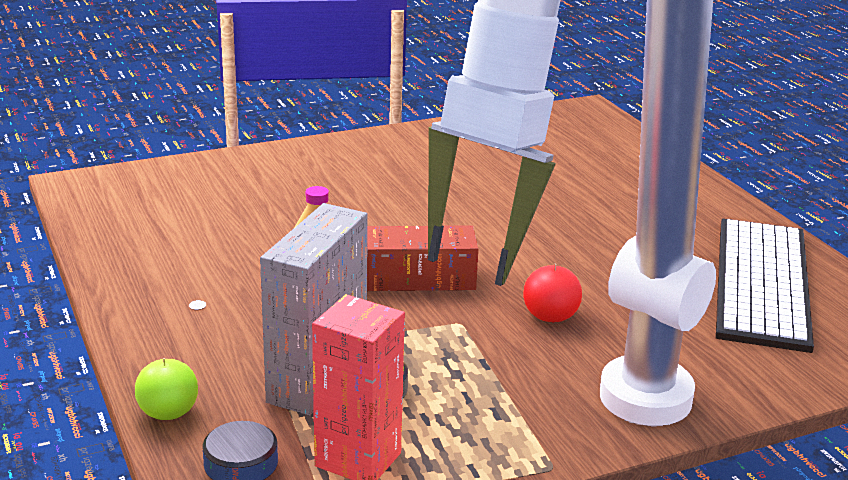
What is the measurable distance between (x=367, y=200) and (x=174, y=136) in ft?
7.264

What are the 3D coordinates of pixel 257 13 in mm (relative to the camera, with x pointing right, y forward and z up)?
(-367, 2639, 499)

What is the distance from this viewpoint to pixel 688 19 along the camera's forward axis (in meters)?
1.216

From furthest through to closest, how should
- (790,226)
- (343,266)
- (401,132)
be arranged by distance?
1. (401,132)
2. (790,226)
3. (343,266)

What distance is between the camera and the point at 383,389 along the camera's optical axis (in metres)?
1.321

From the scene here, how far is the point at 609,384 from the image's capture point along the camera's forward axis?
4.903 feet

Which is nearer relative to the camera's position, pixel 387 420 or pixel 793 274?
pixel 387 420

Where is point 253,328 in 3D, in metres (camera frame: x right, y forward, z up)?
(-0.235, 1.648, -0.122)

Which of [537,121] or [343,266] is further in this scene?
[343,266]

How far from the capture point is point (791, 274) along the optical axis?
5.883ft

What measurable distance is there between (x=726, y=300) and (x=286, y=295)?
0.676 m

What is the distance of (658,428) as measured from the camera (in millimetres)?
1475

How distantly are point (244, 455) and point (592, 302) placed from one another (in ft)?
2.004

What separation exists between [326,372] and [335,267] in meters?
0.173

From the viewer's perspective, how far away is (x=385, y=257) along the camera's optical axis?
1.720m

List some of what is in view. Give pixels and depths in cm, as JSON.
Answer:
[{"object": "keyboard", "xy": [763, 286], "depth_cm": 176.5}]

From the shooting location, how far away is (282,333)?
143.3 cm

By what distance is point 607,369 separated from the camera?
1.523m
